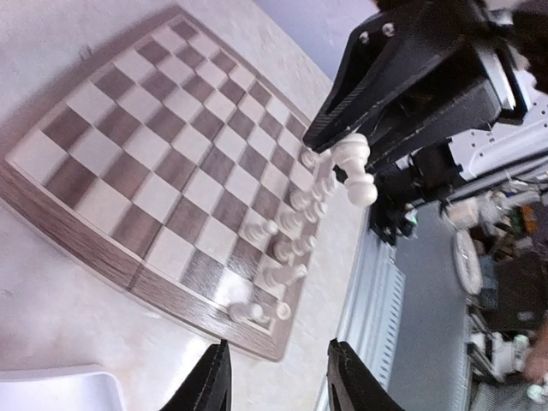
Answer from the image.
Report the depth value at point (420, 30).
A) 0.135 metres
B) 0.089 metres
B)
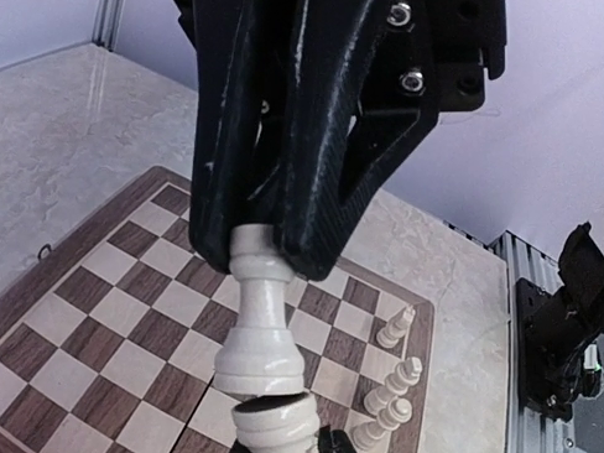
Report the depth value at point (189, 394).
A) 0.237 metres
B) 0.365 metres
A)
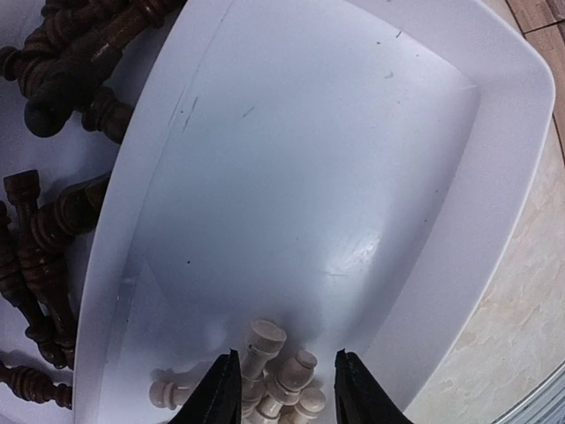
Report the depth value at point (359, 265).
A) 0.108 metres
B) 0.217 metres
A)
